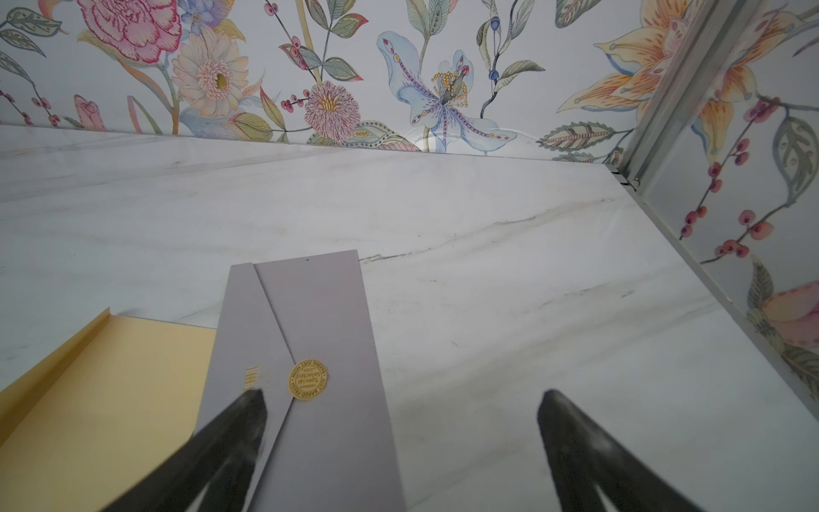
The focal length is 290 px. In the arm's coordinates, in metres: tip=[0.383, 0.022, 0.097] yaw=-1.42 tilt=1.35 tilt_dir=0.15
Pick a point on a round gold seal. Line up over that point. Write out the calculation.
Round gold seal: at (308, 381)
Going straight down, the gripper lands at: (398, 485)
Gap right in the picture ≈ -0.060 m
Gap up in the picture ≈ 0.051 m
Picture right, in the arm's axes = (cos(yaw), sin(yaw)) = (cos(-1.42), sin(-1.42)) = (0.150, -0.989)
Picture up, in the arm's axes = (-sin(yaw), cos(yaw)) = (0.989, 0.150)
Move = gap right × picture right + gap up × picture up = -0.060 × (0.150, -0.989) + 0.051 × (0.989, 0.150) = (0.041, 0.067) m
New position = tip + move = (0.383, 0.022) + (0.041, 0.067) = (0.424, 0.089) m
Length of the move = √(0.041² + 0.067²) = 0.079 m
Lined up before the move (within 0.02 m)? 0.079 ≥ 0.02, so no
